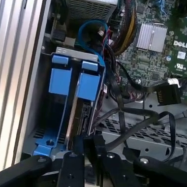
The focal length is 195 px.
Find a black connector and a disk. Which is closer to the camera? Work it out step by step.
Black connector: pixel (165, 92), depth ≈ 13.7 cm
Disk: pixel (88, 83), depth ≈ 20.3 cm
Depths: 13.7 < 20.3
Closer: black connector
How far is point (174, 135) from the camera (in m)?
0.266
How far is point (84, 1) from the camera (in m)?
0.194
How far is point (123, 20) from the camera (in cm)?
25.6
